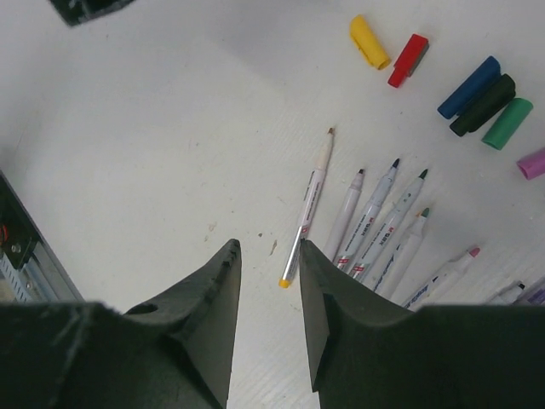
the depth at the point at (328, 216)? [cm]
26.2 centimeters
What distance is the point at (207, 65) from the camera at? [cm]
31.6 centimeters
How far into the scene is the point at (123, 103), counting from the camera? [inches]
14.7 inches
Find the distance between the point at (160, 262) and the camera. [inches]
13.7 inches
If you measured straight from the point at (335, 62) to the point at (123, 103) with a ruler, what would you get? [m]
0.247 meters
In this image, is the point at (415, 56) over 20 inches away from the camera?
no
